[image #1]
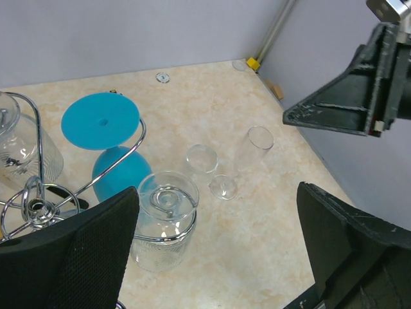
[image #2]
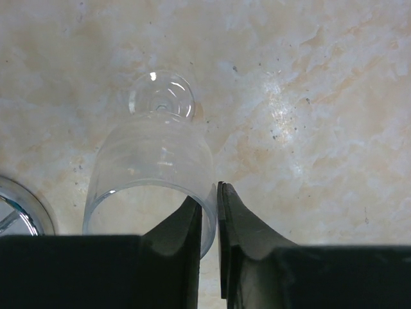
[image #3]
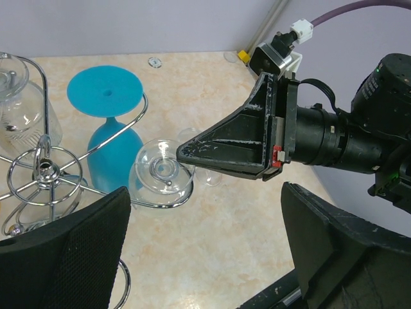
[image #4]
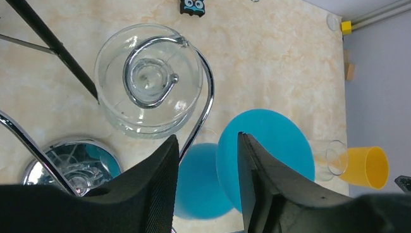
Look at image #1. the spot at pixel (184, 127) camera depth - 74 cm.
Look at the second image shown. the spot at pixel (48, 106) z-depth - 28 cm.
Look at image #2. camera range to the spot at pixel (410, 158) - 31 cm.
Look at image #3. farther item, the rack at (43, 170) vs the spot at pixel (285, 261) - The spot at pixel (285, 261).
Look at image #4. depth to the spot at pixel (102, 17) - 46 cm.
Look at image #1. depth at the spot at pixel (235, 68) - 94 cm.
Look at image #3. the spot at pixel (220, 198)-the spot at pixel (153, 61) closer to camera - The spot at pixel (220, 198).
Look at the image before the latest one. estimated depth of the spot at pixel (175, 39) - 83 cm.
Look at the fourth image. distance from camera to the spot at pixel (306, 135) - 68 cm.
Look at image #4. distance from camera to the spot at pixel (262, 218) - 8 cm.
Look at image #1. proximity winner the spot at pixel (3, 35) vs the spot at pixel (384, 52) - The spot at pixel (384, 52).
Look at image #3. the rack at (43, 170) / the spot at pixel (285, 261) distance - 59 cm.
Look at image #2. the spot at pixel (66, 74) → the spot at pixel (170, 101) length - 11 cm.
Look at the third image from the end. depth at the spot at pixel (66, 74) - 28 cm.
